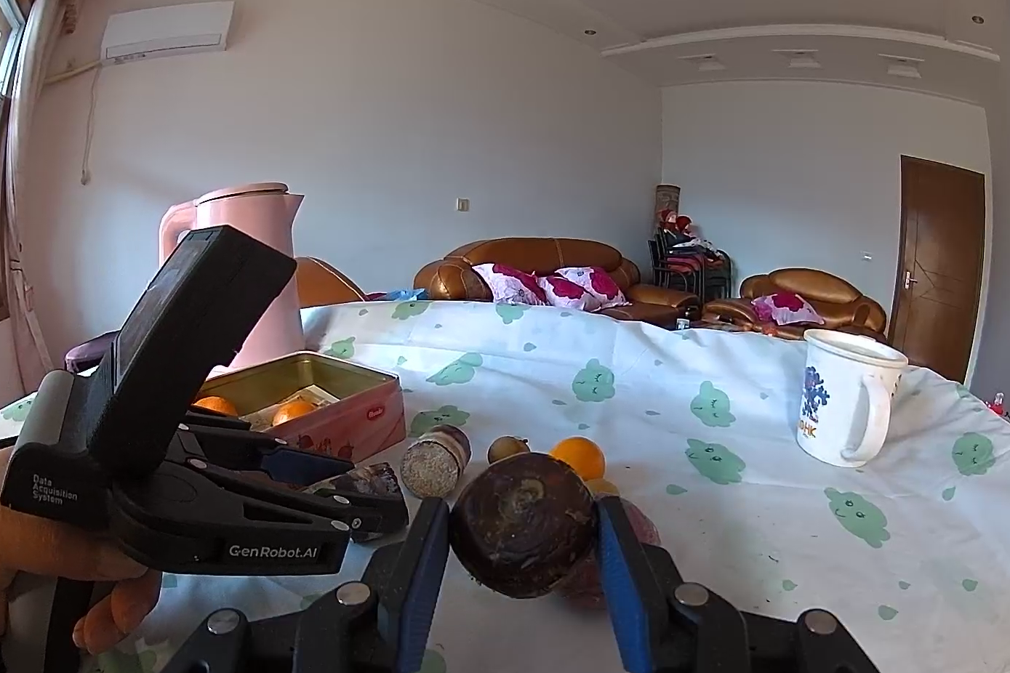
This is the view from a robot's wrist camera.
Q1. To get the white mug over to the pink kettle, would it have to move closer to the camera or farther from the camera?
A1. Farther

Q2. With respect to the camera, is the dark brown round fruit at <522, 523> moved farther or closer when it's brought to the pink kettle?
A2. Farther

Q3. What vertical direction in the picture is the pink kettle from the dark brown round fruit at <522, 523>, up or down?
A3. Up

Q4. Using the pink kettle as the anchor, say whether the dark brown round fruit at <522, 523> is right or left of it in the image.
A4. Right

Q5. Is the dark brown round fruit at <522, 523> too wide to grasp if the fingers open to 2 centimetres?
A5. Yes

